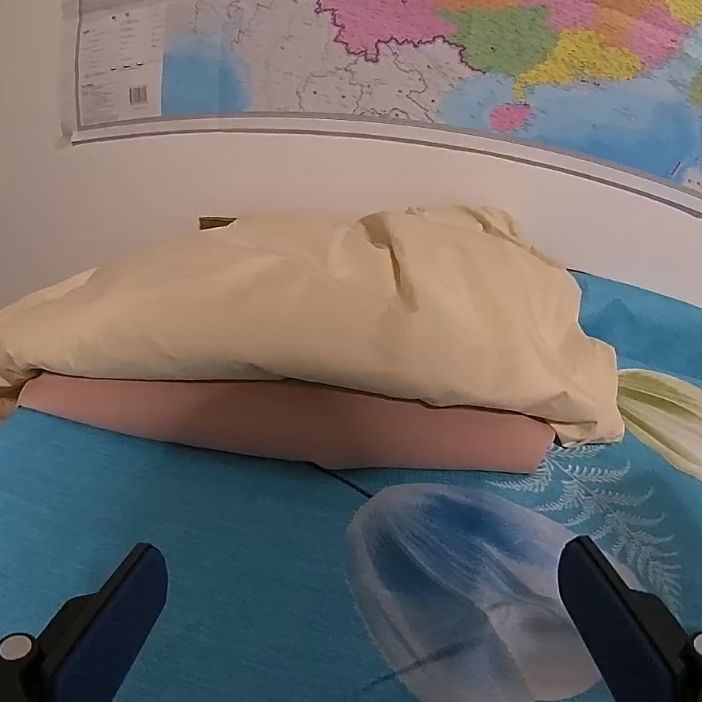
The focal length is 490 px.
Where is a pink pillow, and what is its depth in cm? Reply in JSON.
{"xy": [280, 427], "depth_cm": 24.2}
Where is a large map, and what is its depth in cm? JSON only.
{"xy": [476, 0], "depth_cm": 29.1}
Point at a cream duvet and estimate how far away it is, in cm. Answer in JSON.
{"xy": [294, 316], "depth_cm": 23.9}
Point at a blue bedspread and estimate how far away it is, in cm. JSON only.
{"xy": [216, 654], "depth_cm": 16.7}
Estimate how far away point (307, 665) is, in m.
0.168
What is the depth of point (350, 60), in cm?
35.1
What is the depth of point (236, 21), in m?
0.344
